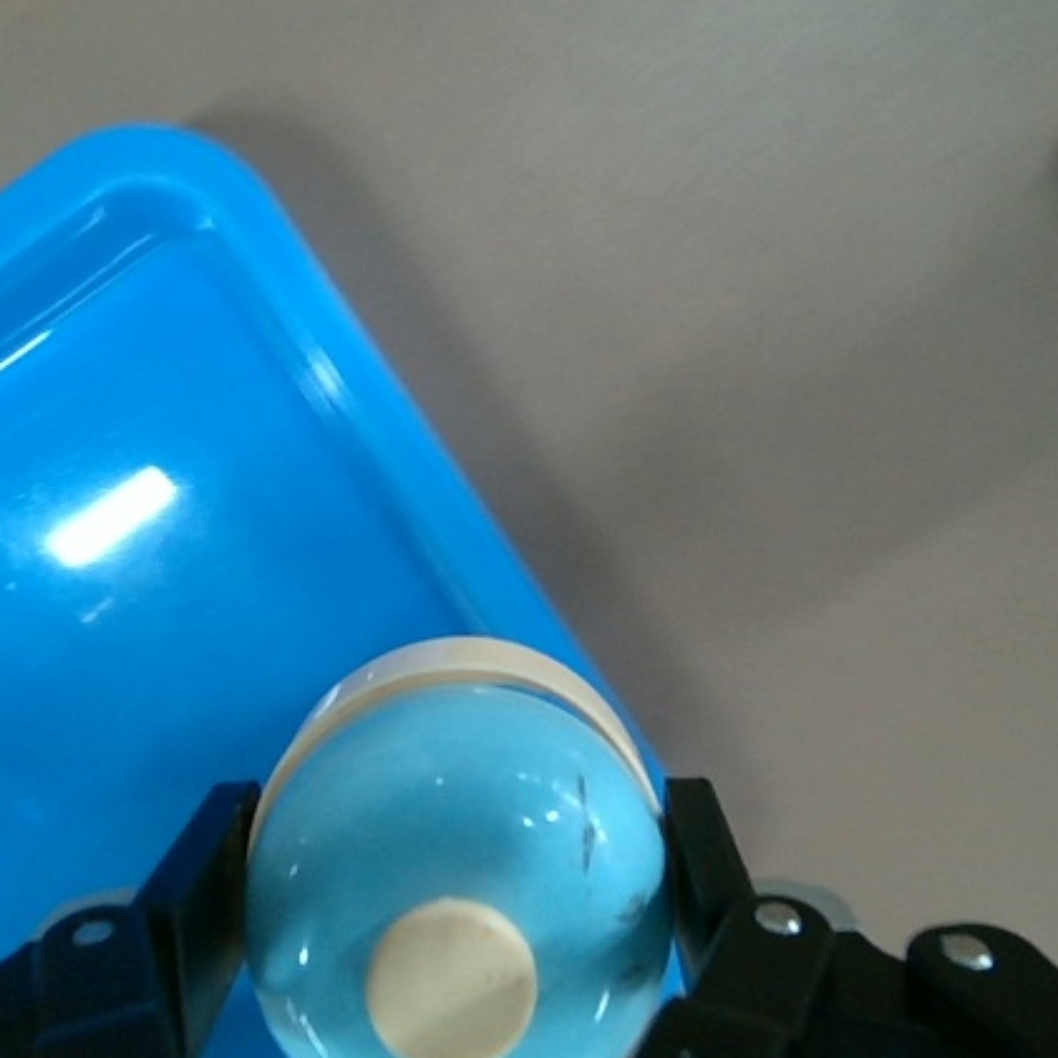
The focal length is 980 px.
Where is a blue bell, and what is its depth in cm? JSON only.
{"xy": [462, 867], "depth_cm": 12.3}
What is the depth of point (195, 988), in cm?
12.2
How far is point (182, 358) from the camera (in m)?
0.259
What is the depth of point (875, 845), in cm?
28.2
